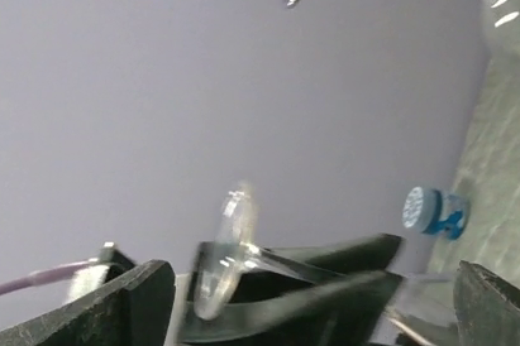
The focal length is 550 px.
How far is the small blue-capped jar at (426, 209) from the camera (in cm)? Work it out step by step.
Actual size ~ 8.8 cm
Edge pixels: (404, 204), (466, 220)
Apparent size = sqrt((466 - 404)**2 + (220 - 204)**2) = 64 px
Distance = focal length * actual size / apparent size = 550 * 8.8 / 64 = 75.6 cm
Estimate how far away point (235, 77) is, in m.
0.77
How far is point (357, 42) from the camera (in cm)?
78.8
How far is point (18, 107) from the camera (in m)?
0.74
